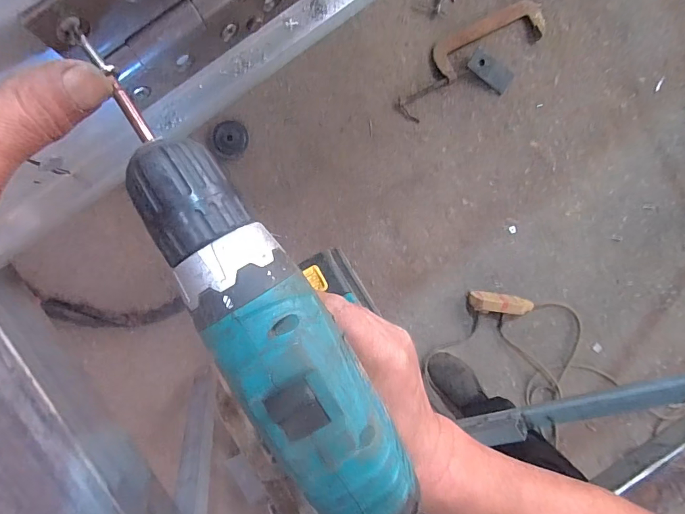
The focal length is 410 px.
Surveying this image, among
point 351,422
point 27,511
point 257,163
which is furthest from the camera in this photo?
point 257,163

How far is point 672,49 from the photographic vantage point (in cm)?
119.2

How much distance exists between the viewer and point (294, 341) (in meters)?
0.150

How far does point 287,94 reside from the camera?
110.6 centimetres

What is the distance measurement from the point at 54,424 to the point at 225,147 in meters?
0.903

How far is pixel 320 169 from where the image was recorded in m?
1.108

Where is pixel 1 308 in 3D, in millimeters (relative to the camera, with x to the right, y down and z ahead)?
(-249, 38, 293)

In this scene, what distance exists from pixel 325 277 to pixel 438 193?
2.929 ft

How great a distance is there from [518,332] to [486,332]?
99 millimetres

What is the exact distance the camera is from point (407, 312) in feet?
3.736

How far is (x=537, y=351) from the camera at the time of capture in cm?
117.5

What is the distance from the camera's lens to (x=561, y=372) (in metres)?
1.183

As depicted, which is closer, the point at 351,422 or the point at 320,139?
the point at 351,422

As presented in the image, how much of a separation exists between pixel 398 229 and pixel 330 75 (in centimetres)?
45.5

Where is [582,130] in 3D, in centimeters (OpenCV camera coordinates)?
(68.9, -36.4, 119.0)

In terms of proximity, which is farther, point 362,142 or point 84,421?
point 362,142

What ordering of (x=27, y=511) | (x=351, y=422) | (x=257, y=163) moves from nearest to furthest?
(x=351, y=422)
(x=27, y=511)
(x=257, y=163)

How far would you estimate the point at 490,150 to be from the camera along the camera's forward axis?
1153 mm

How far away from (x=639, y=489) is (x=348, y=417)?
1.316ft

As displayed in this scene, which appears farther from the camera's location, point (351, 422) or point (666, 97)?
point (666, 97)

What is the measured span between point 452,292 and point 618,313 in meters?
0.506

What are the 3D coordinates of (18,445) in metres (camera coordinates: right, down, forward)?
(-0.225, 0.131, 0.276)

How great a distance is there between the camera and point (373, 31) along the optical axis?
1127 millimetres
